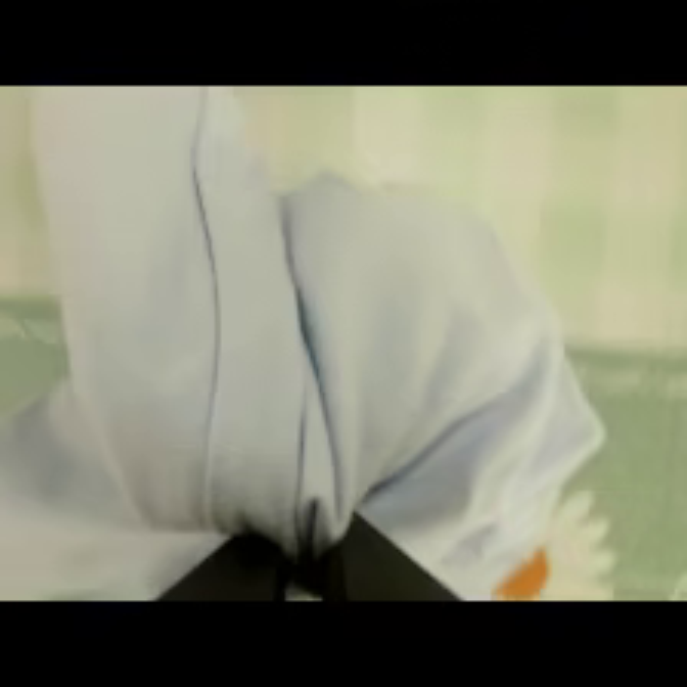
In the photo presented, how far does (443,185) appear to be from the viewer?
0.441 meters

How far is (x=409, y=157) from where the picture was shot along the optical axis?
43.9 centimetres

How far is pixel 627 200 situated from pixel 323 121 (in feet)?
0.643

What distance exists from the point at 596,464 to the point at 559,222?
155 millimetres

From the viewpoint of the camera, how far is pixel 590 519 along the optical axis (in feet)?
1.465

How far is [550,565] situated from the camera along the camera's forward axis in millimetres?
447

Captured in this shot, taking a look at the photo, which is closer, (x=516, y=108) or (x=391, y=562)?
(x=391, y=562)

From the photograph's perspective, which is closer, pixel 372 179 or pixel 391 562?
pixel 391 562

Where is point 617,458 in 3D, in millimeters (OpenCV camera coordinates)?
(203, 49, 446)

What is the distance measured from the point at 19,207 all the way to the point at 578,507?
40.2 centimetres

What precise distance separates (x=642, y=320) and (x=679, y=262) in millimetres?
42

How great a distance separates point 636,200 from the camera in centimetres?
44.1

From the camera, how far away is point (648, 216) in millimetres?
442

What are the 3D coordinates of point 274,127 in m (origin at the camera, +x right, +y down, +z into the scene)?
(-0.015, -0.159, 0.438)

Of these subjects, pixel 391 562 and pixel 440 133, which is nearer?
pixel 391 562

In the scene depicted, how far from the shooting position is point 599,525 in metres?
0.446

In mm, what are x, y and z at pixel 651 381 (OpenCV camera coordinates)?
(223, 0, 445)

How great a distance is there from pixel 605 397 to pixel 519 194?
0.139 meters

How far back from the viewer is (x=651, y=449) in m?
0.446

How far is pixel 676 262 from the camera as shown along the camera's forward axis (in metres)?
0.443

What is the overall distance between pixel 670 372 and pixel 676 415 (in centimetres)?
2.7
